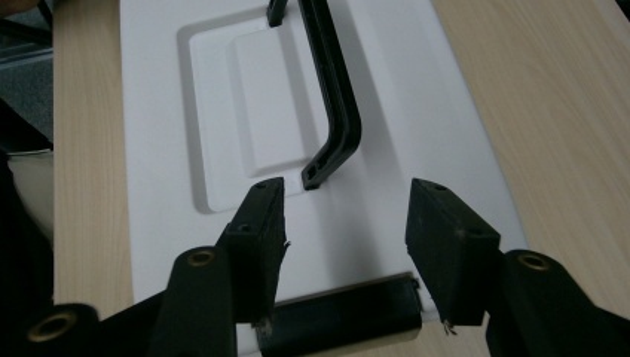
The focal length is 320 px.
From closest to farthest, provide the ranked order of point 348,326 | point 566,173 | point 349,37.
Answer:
point 348,326 → point 349,37 → point 566,173

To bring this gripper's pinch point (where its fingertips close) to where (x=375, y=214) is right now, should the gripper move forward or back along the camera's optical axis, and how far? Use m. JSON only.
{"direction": "forward", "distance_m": 0.033}

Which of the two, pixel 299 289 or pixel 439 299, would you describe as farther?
pixel 299 289

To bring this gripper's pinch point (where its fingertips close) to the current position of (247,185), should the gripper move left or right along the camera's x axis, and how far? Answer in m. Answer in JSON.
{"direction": "left", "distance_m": 0.041}

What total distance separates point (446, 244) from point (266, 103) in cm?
12.1

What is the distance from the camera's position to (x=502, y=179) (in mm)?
148

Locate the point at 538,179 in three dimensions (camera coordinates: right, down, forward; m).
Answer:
(0.202, 0.001, 0.290)

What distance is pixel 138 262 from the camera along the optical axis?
143 millimetres

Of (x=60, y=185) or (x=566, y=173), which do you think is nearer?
(x=566, y=173)

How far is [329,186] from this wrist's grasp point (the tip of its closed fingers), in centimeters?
3.8

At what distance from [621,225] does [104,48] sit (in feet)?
1.784

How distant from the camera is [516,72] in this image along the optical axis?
322mm

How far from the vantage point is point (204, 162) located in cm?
16.3

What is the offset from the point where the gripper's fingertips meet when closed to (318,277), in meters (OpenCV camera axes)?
(-0.007, 0.036, 0.026)

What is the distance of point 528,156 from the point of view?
0.971 ft

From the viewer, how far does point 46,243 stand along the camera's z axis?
39.0cm

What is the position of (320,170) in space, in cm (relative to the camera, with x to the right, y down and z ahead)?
(0.2, -0.3, 13.6)

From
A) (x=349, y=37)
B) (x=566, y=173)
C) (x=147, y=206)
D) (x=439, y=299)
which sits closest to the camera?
(x=439, y=299)

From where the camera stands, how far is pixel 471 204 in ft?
0.473

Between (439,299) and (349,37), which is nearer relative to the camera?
(439,299)

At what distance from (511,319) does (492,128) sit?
0.940 ft

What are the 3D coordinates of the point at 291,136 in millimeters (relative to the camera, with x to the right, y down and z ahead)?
(-11, -21, 161)

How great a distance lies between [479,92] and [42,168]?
1.718ft

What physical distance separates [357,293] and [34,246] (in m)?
0.422

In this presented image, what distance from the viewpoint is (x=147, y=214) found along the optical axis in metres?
0.150

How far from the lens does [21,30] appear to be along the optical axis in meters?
1.157

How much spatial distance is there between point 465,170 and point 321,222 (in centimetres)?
7.1
